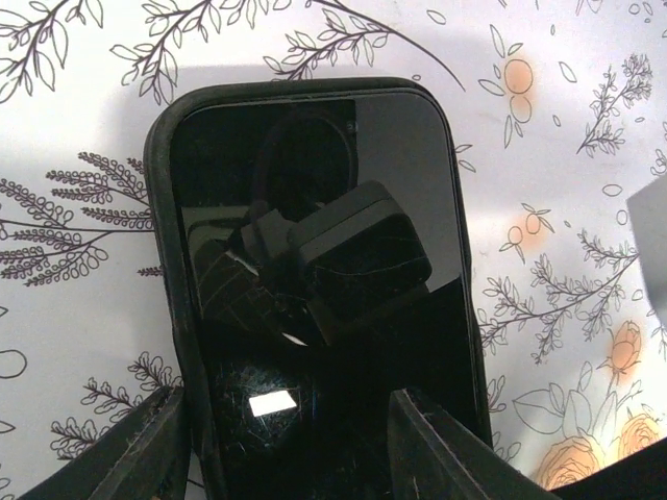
(1) For alignment with the black phone case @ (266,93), how should the TCP move across and up or down in its own frame? Answer in centimeters.
Solution: left by 0.5 centimeters; up by 6.1 centimeters
(2) Along the direction of approach, how far does the black phone case lie ahead of the tips? Answer in centimeters.
Solution: 2.6 centimeters
